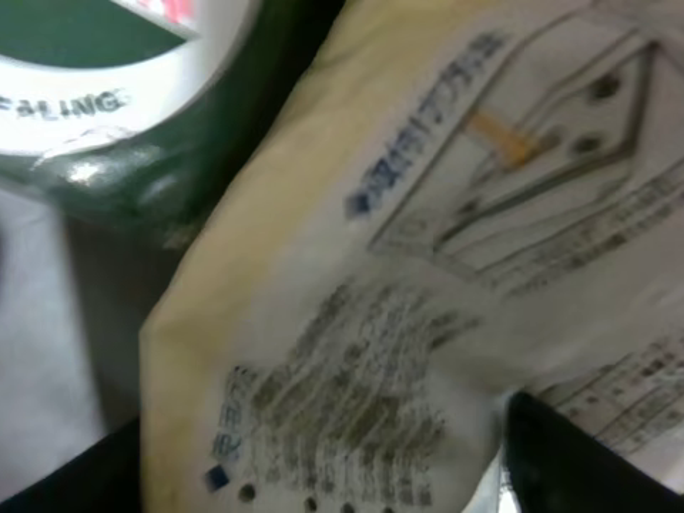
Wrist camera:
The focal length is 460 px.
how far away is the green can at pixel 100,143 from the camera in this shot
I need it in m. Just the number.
0.059
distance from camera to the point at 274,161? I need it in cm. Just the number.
6.3
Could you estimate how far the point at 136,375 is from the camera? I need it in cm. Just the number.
9.3
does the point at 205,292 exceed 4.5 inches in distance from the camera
No
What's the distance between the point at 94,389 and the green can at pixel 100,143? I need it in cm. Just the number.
5.6
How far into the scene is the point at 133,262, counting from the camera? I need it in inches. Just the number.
3.4
